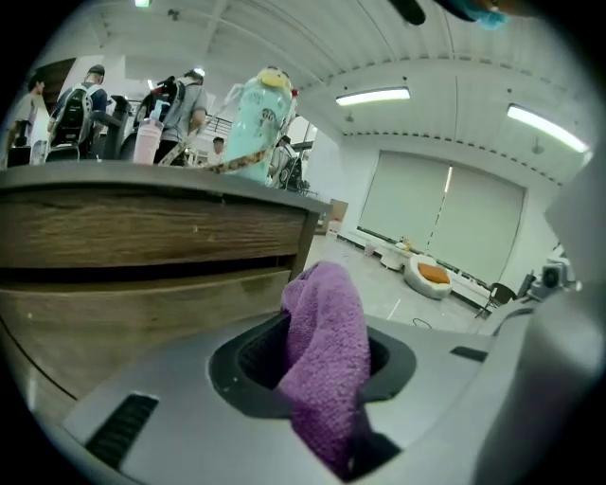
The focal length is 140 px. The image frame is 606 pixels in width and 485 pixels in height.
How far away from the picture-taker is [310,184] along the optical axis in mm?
4230

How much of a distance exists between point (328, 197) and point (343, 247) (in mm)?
1648

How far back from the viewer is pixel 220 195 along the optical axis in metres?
0.087

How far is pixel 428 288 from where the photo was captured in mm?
1652

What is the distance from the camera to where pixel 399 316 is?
116.1cm

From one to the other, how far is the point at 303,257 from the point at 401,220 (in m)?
3.494

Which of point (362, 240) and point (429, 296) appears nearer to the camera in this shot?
point (429, 296)

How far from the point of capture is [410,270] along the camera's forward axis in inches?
78.92

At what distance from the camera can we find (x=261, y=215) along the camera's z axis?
4.57 inches

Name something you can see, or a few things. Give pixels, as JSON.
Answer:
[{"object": "wooden cabinet doors", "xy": [132, 304]}]

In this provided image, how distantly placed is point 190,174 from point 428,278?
2704 millimetres

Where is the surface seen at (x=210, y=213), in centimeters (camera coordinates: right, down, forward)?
(-6.6, -1.9, 8.7)

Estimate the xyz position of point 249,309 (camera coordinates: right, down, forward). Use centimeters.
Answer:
(-6.5, 7.8, 15.0)

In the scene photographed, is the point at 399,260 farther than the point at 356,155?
No

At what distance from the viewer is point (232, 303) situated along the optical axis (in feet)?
0.430

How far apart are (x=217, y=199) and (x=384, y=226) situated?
11.810 ft

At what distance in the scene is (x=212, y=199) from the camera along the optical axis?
8.5cm

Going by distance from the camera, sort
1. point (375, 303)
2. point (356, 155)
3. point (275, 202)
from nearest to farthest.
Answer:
point (275, 202) < point (375, 303) < point (356, 155)
